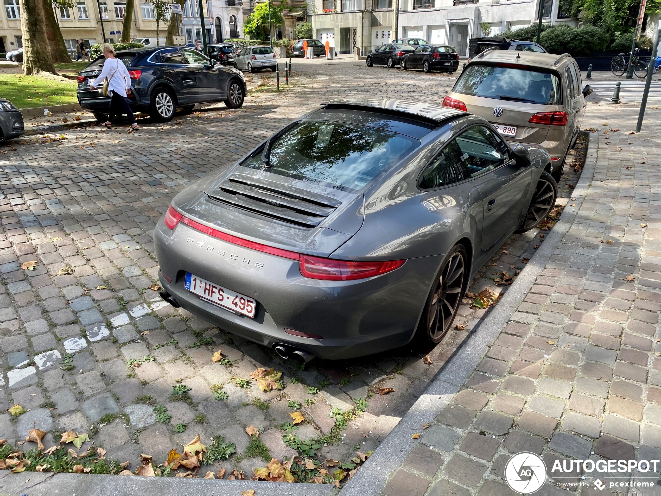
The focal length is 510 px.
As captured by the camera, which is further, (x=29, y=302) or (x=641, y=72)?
(x=641, y=72)

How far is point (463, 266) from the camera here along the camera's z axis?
12.7ft

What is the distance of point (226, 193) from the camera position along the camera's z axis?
355cm

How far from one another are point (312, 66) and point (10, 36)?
43.5 metres

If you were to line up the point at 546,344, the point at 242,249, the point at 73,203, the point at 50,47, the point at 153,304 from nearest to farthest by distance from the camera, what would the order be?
the point at 242,249 → the point at 546,344 → the point at 153,304 → the point at 73,203 → the point at 50,47

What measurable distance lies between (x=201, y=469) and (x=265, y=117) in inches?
447

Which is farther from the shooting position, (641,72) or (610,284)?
(641,72)

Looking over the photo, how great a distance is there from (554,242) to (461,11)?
44863 mm

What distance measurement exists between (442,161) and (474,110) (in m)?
4.16

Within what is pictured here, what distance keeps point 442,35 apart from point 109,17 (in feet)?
133

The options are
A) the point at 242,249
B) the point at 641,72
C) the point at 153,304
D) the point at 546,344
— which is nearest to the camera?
the point at 242,249

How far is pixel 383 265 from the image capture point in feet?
9.82

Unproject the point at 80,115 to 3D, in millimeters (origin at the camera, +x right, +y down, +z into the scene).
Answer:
(-6428, -3410, 13109)

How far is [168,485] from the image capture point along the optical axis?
2.51 metres

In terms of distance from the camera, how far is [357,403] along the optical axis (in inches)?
128

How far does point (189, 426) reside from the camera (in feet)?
9.82

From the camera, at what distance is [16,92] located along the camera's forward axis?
49.6 ft

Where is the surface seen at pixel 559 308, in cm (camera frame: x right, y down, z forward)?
(184, 48, 411)

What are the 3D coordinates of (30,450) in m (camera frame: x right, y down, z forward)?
(-1.62, 1.09, 2.76)

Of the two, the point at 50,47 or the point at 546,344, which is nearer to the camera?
the point at 546,344

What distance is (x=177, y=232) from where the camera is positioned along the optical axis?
3396 millimetres

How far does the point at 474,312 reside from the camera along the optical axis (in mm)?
4375

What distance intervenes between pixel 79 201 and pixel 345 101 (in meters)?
3.97
